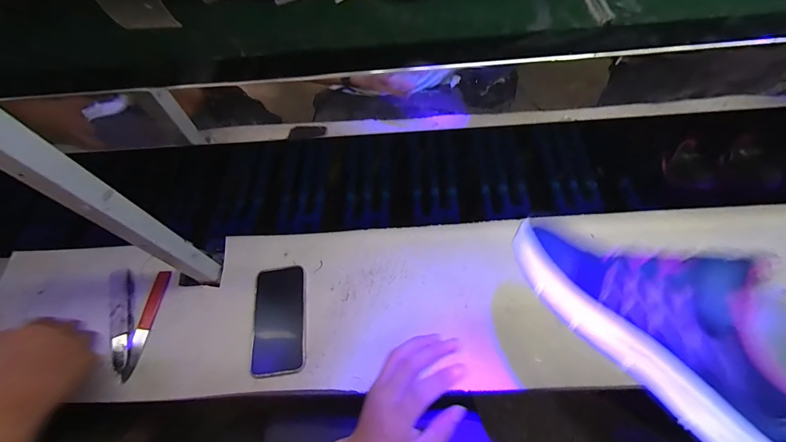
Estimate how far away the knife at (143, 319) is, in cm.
54.4
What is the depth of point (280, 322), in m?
0.523
